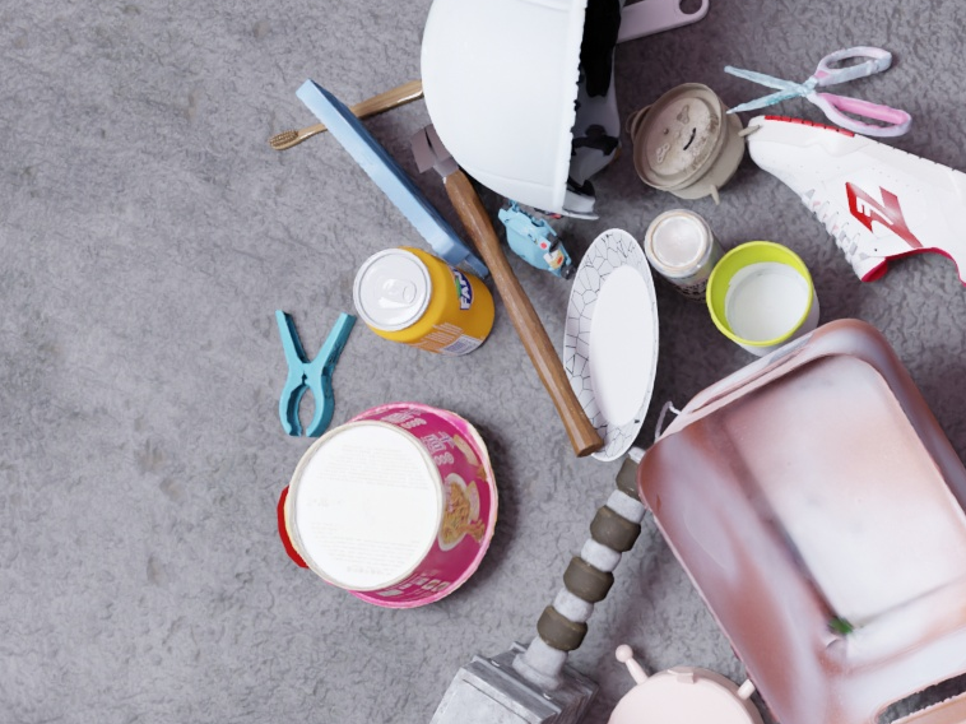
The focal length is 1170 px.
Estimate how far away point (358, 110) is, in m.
1.11
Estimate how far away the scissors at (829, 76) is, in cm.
96.3
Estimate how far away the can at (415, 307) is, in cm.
100.4
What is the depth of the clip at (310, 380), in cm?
108.6
